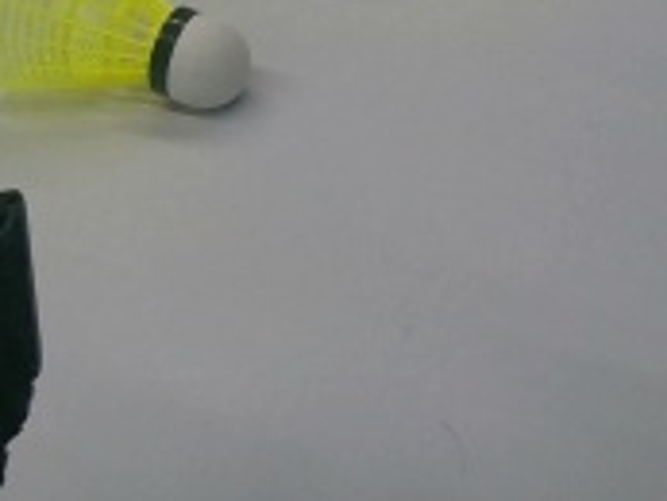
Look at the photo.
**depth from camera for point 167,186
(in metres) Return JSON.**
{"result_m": 0.221}

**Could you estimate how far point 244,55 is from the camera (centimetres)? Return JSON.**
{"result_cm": 23.3}

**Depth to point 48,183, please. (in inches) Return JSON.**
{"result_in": 8.9}

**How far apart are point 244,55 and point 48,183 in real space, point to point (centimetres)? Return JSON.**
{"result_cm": 6.5}

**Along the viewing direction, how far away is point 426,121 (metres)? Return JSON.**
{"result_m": 0.227}

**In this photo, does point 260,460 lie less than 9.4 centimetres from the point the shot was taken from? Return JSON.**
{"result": false}

